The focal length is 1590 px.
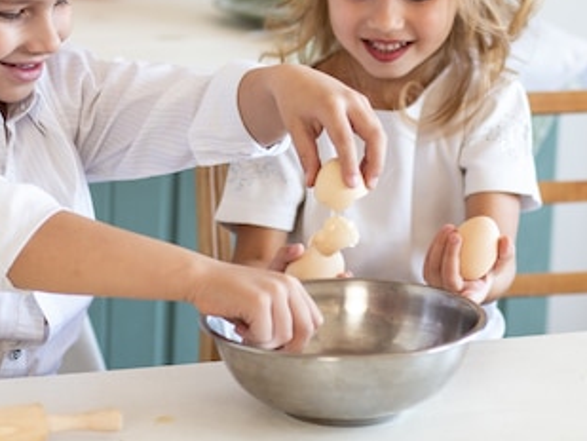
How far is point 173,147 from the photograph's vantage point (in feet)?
4.89

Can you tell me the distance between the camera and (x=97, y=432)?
44.2 inches

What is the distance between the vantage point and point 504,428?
1151 mm

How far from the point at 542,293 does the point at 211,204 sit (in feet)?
1.35

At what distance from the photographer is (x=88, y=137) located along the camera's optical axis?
1.53 m

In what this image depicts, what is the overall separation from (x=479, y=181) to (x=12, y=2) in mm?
574

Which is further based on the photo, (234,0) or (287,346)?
(234,0)

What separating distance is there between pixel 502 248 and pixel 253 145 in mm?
243

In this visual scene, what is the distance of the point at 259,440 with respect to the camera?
3.68ft

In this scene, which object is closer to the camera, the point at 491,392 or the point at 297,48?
the point at 491,392

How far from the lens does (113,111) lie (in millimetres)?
1519

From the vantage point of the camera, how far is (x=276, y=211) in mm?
1661

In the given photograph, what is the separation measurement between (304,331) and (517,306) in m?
1.28

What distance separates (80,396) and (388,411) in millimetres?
231

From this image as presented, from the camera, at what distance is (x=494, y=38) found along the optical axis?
5.58ft

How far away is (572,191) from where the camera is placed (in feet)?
6.05

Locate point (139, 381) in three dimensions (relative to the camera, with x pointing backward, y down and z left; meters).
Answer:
(-1.21, 0.12, 0.12)

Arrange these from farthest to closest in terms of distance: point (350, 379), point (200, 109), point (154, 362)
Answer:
point (154, 362)
point (200, 109)
point (350, 379)

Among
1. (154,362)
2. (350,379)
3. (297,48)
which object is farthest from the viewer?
(154,362)

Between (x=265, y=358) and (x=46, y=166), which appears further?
(x=46, y=166)

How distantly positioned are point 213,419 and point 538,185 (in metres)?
0.78

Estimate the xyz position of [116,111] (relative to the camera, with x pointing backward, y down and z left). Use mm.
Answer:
(-1517, -104, 169)

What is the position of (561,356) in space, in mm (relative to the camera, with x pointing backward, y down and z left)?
(-1290, 108, -214)
